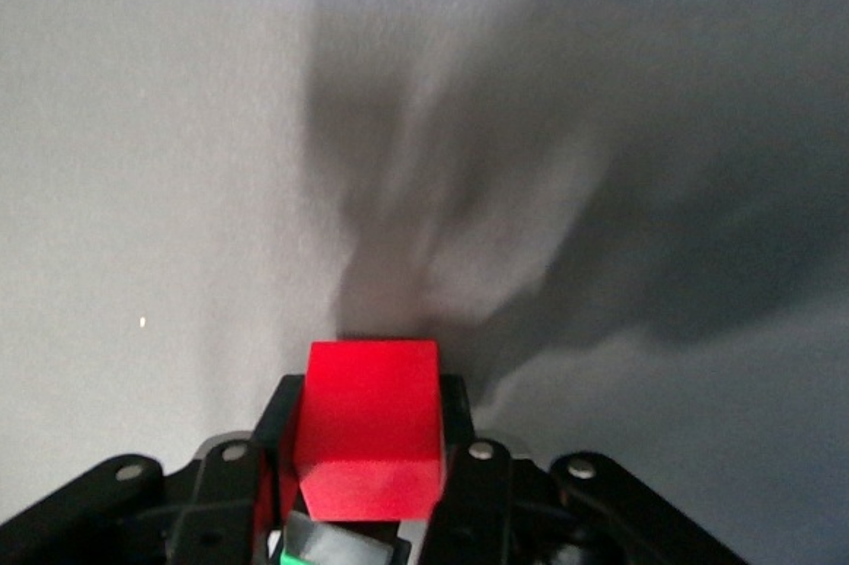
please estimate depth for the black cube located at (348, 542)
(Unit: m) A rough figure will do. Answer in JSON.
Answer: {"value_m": 0.15}
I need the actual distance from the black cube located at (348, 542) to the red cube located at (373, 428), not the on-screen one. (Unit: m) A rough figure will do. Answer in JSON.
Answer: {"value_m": 0.04}
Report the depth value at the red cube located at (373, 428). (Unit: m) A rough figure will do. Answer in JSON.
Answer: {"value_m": 0.13}
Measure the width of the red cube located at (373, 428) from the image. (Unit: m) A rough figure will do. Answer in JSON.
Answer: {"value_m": 0.03}
